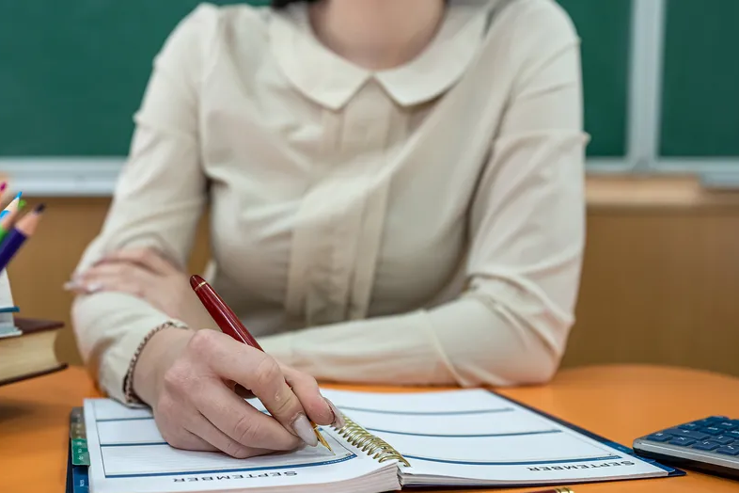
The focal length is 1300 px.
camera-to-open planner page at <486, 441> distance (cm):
73
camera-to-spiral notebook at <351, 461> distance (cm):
66
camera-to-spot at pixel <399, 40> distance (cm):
107
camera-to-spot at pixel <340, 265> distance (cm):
106
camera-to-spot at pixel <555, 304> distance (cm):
97
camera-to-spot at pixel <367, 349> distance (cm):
93
